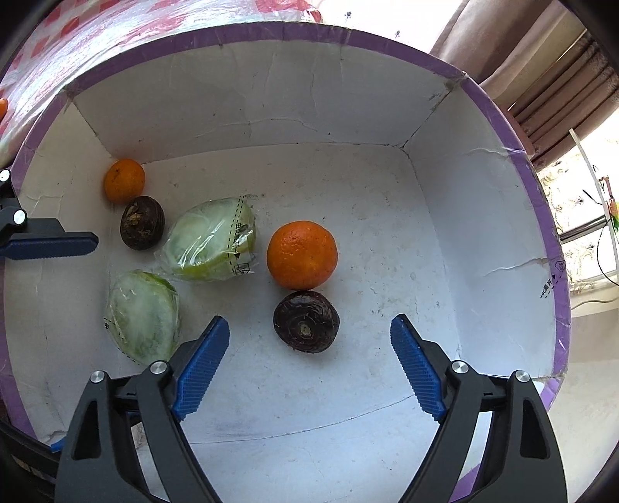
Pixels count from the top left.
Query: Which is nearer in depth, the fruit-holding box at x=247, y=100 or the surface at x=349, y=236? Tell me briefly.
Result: That would be the fruit-holding box at x=247, y=100.
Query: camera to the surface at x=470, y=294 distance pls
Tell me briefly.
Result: 16.9 cm, roughly.
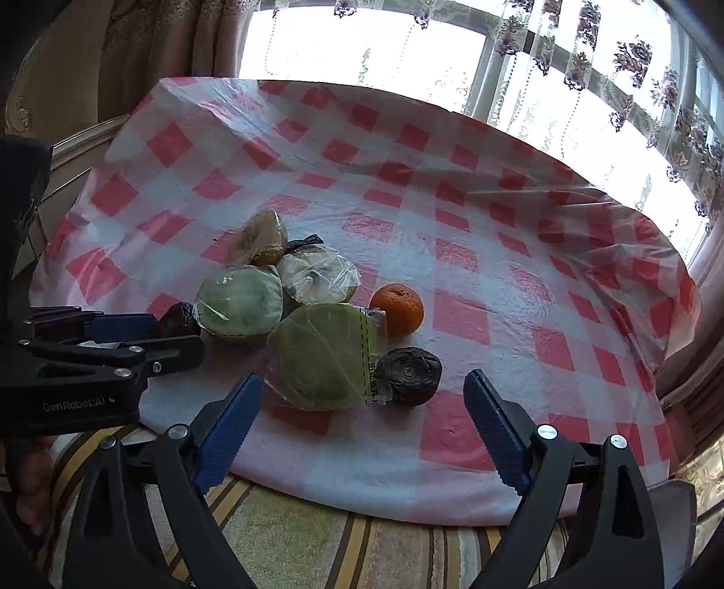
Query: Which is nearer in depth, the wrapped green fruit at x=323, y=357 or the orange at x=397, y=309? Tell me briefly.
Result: That would be the wrapped green fruit.
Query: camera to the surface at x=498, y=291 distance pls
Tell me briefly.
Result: 28.9 cm, roughly.
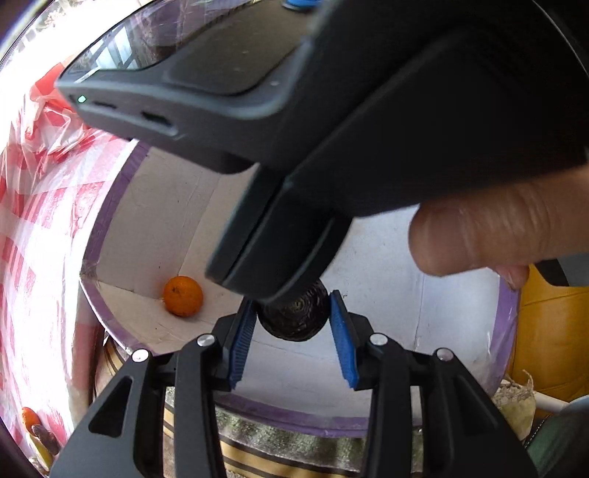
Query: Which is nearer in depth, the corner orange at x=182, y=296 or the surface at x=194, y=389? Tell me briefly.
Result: That would be the surface at x=194, y=389.
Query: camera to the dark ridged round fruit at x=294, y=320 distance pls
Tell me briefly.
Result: 10.9 cm, roughly.
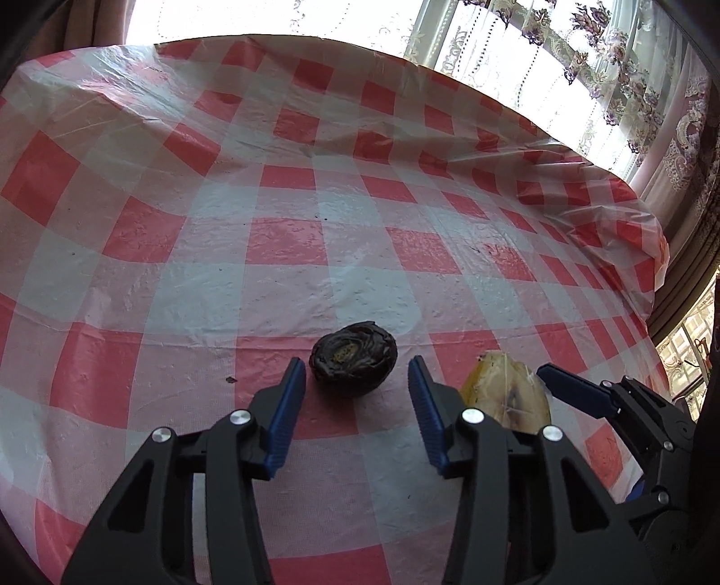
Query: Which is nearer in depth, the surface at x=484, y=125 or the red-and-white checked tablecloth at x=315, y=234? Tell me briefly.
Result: That would be the red-and-white checked tablecloth at x=315, y=234.
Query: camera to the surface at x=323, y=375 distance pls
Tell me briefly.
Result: 11.6 cm, roughly.
